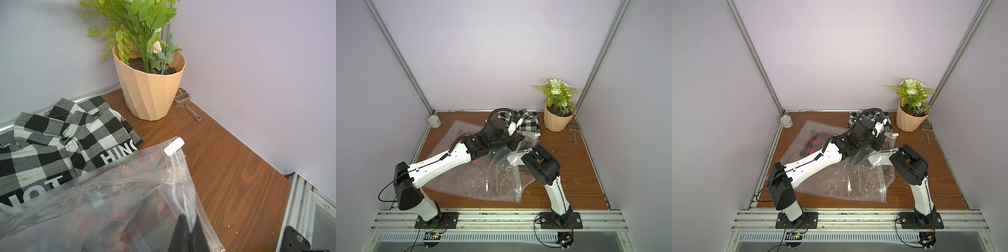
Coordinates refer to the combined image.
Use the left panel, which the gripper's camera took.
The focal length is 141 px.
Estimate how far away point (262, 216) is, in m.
0.41
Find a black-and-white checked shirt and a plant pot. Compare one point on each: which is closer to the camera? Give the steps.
Black-and-white checked shirt: at (56, 148), depth: about 34.1 cm
Plant pot: at (151, 91), depth: about 37.9 cm
Compare the depths: 34.1 < 37.9
Closer: black-and-white checked shirt
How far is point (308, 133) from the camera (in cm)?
42.8
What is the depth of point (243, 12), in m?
0.38
